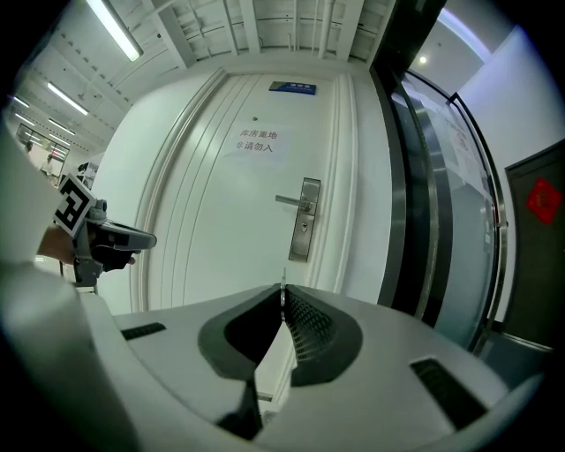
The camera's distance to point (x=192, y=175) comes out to 574mm.
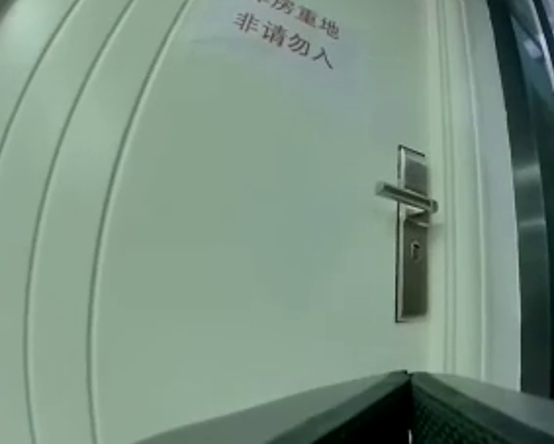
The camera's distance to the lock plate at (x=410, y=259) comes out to 483mm.
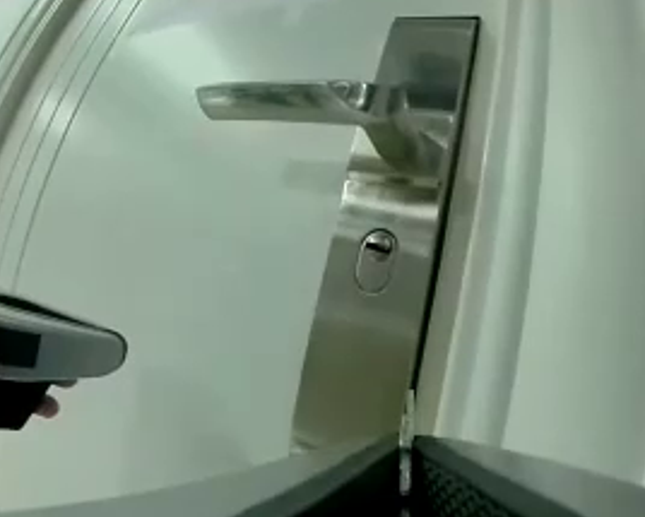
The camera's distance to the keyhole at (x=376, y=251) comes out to 221mm.
